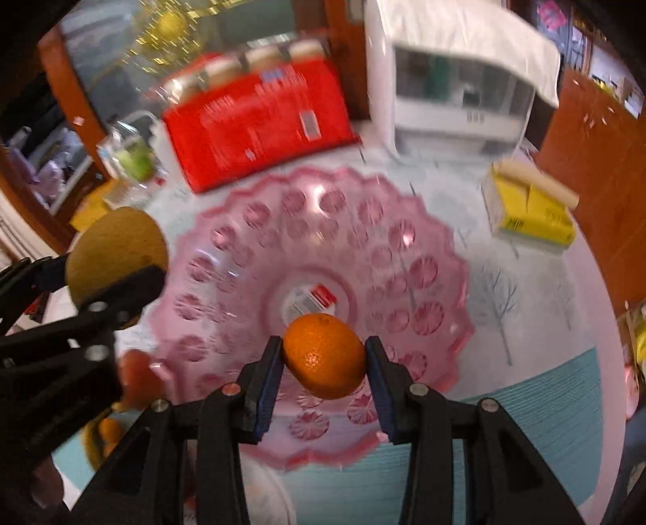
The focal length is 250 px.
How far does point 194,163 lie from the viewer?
31.5 centimetres

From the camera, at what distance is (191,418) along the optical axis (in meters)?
0.06

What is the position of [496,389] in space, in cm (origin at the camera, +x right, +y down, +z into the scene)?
(16.6, 10.8, 17.8)

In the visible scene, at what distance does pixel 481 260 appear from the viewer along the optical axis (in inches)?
9.78

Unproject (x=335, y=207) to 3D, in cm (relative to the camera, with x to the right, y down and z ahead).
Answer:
(1.2, -7.3, 24.8)

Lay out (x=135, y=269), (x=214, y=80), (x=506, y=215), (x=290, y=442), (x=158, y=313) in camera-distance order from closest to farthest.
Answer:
(x=135, y=269) < (x=290, y=442) < (x=158, y=313) < (x=506, y=215) < (x=214, y=80)

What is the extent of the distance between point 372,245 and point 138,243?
0.655 ft

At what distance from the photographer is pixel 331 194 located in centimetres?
24.4

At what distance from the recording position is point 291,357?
106 millimetres

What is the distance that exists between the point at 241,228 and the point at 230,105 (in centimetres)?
20.2

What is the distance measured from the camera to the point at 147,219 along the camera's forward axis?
104 mm

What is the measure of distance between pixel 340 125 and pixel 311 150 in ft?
0.21

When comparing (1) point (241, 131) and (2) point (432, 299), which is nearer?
(2) point (432, 299)

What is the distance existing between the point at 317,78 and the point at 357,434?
1.409ft

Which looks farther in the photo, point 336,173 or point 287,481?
point 336,173

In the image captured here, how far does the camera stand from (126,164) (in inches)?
14.49

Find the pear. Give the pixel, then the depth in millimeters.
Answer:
(115, 250), 88 millimeters

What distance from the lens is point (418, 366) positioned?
6.52 inches
